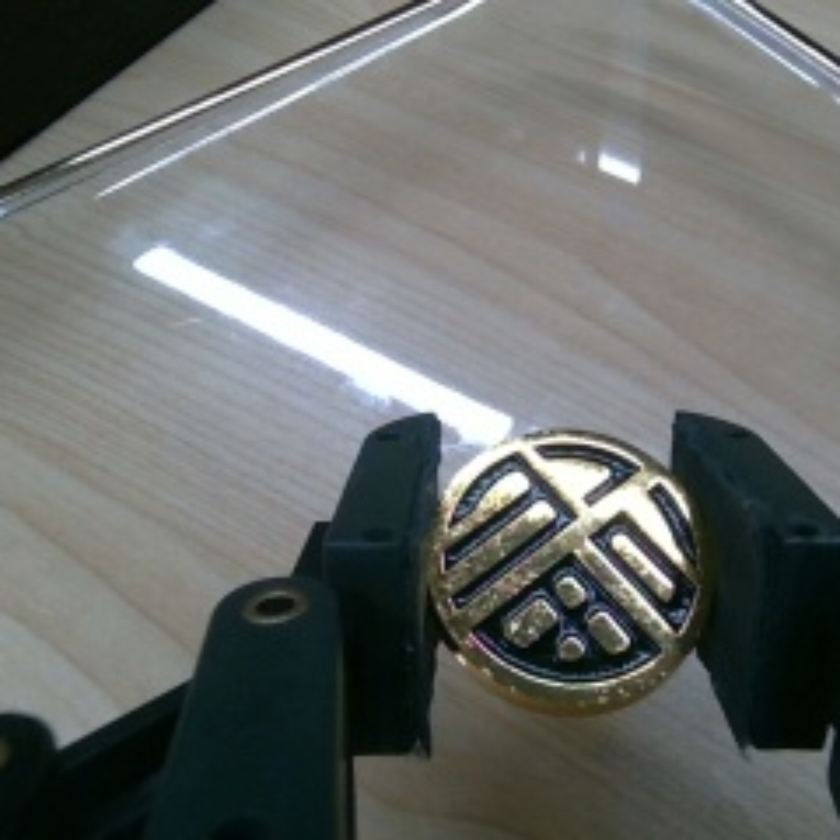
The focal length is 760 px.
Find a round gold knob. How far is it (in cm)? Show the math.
Position in the image: (561, 547)
Opposite edges: (567, 432), (567, 712)
Span in the image = 712 − 432 = 280 px
True span ≈ 3.1 cm
Depth = focal length × true span / span in the image = 760 × 3.1 / 280 = 8.4 cm
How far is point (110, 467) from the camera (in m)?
0.143
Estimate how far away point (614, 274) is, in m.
0.172
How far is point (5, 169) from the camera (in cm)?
18.0
